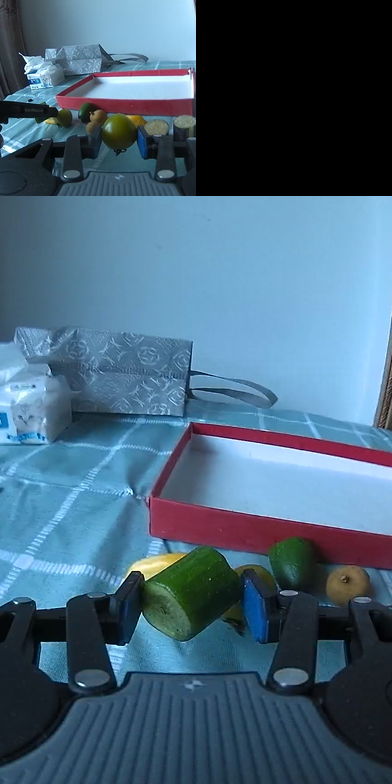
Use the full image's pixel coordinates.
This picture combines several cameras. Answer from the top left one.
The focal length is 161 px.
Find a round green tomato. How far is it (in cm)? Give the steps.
Location: (119, 131)
Opposite edges: (104, 143), (132, 121)
Span in pixels = √((132 - 104)² + (143 - 121)²) = 36 px
Actual span ≈ 3.0 cm
Depth = focal length · actual span / span in pixels = 161 · 3.0 / 36 = 13.4 cm
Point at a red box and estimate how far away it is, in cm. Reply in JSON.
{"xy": [124, 103], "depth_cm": 30.1}
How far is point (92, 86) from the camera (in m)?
0.502
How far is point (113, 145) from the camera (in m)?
0.124
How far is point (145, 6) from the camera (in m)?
0.764
